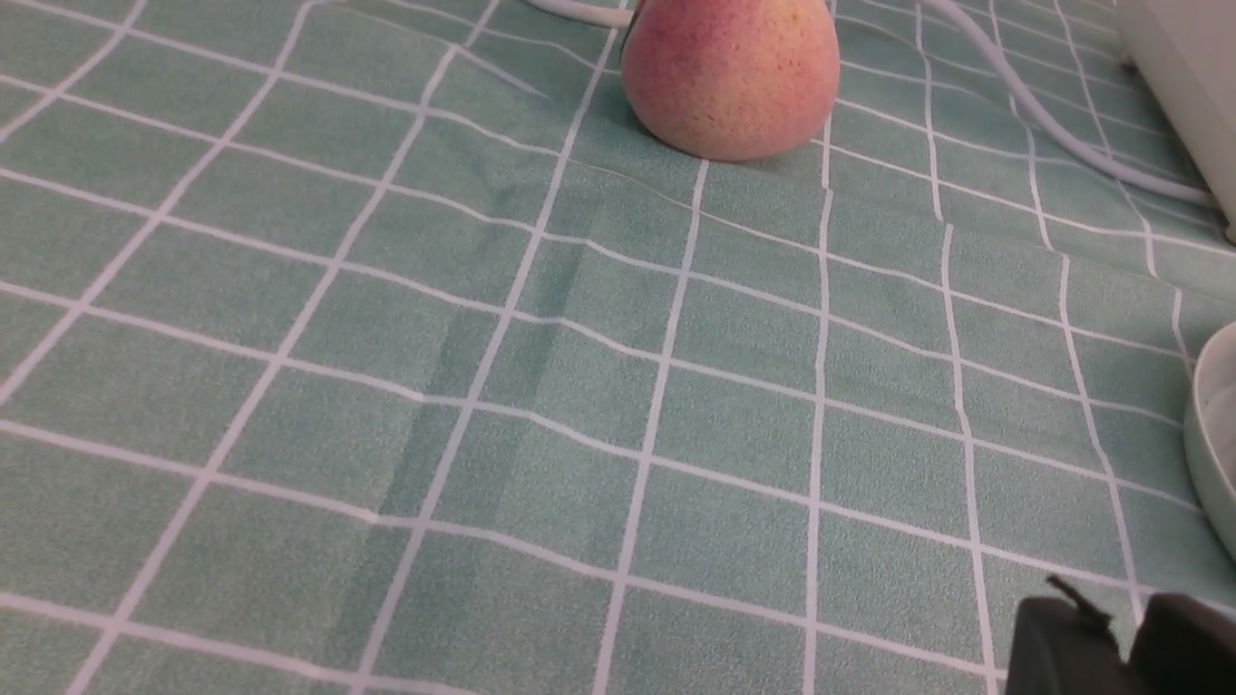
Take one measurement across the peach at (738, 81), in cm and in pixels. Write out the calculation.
Actual span ≈ 7.5 cm
Edges: (623, 81), (838, 81)
Span in pixels = 838 − 623 = 215 px
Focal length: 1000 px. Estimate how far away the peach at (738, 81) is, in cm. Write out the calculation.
Depth = focal length × actual span / span in pixels = 1000 × 7.5 / 215 = 34.9 cm
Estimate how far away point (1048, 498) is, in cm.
30.4
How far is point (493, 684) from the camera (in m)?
0.203
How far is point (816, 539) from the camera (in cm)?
26.0
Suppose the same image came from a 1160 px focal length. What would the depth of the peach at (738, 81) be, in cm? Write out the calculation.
Depth = focal length × actual span / span in pixels = 1160 × 7.5 / 215 = 40.5 cm
